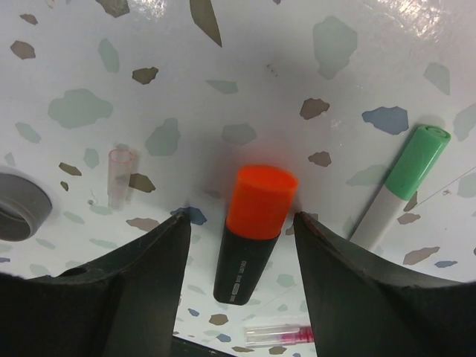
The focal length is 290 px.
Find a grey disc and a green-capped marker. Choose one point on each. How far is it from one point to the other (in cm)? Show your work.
Grey disc: pixel (18, 204), depth ≈ 13.8 cm
Green-capped marker: pixel (405, 178), depth ≈ 12.3 cm
Gap in the image plane ≈ 17.6 cm
Depth gap = 13.8 − 12.3 = 1.5 cm
Straight-line distance = √(gap in the image plane² + depth gap²) = √(17.6² + 1.5²) = 17.7 cm
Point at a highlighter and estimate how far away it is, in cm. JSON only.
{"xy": [253, 223], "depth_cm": 13.2}
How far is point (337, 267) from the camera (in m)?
0.08
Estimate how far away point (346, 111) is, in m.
0.11
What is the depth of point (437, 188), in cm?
13.5
